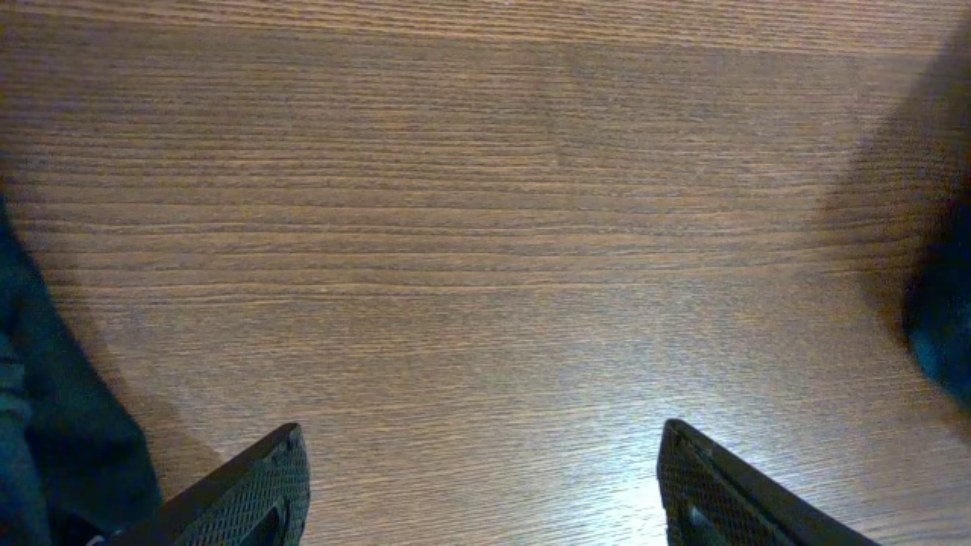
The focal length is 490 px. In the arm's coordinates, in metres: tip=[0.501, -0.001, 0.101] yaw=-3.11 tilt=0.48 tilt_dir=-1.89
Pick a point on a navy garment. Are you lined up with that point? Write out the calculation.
Navy garment: pixel (79, 486)
Going straight down, the gripper lands at: (437, 354)
Error right in the picture ≈ -0.125 m
Error up in the picture ≈ -0.041 m
Picture right, in the arm's axes = (cos(yaw), sin(yaw)) = (cos(-3.11), sin(-3.11)) = (-1.000, -0.032)
Picture up, in the arm's axes = (-sin(yaw), cos(yaw)) = (0.032, -1.000)
Move = error right * picture right + error up * picture up = -0.125 * (-1.000, -0.032) + (-0.041) * (0.032, -1.000) = (0.124, 0.045) m
New position = tip + move = (0.501, -0.001) + (0.124, 0.045) = (0.625, 0.044) m
Length of the move = sqrt(0.124^2 + 0.045^2) = 0.132 m
Lined up (within 0.02 m)? 0.132 >= 0.02, so no
